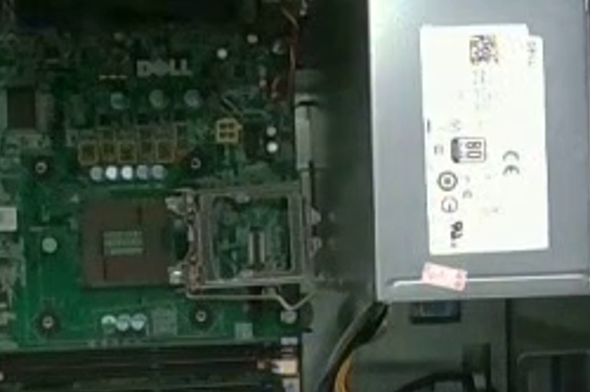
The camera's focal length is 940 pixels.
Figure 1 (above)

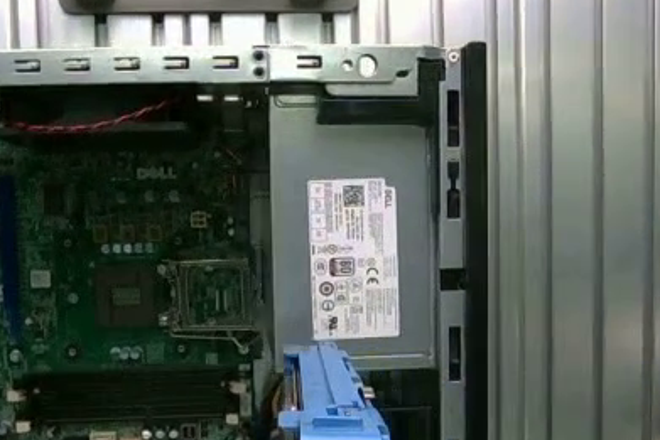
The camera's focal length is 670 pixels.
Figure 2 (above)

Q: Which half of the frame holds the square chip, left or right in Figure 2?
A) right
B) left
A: B
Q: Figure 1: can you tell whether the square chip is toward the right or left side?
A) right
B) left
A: B
